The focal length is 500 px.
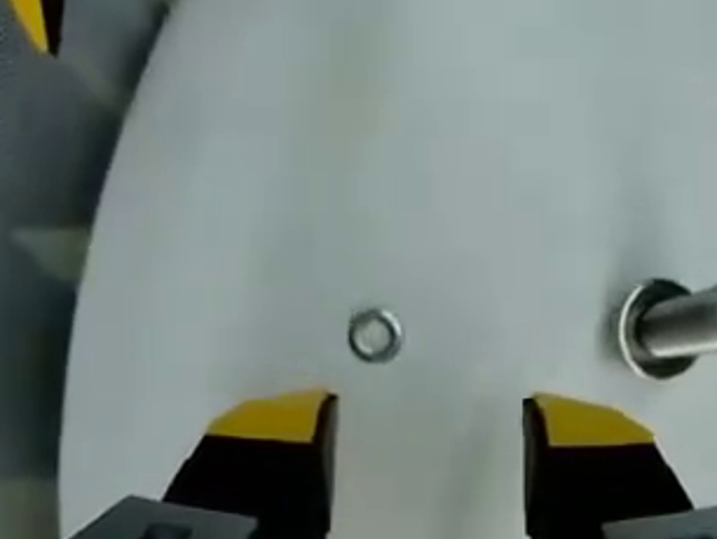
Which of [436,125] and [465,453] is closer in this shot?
[465,453]

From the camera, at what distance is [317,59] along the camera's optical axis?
20.2cm

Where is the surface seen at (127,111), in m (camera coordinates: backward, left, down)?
(-0.212, 0.112, -0.071)

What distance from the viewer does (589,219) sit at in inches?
7.00

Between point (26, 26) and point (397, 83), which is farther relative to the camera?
point (397, 83)

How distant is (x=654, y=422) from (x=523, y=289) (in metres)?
0.076

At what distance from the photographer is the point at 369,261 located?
184 millimetres

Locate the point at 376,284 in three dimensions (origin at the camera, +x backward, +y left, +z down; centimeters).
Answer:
(-18.2, -0.6, 0.6)

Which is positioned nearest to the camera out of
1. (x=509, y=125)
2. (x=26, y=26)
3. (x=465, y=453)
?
(x=26, y=26)

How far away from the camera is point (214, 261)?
0.190 m

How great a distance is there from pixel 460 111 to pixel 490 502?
0.500 feet

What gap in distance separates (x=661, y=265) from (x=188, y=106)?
211 millimetres

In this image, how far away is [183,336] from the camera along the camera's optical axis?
18.6 cm

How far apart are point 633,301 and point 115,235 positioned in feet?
0.673

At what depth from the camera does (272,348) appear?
7.15 inches

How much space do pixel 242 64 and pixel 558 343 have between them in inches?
6.95

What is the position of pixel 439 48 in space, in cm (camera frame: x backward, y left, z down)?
(-19.8, -3.4, -9.5)

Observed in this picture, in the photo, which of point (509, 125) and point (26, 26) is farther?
point (509, 125)

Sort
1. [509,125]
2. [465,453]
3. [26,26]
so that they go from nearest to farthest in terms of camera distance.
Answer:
[26,26]
[465,453]
[509,125]

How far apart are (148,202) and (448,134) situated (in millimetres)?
128

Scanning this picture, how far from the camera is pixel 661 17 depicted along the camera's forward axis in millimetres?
190

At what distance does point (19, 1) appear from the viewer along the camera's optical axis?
0.111 m

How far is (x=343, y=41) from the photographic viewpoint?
203 mm
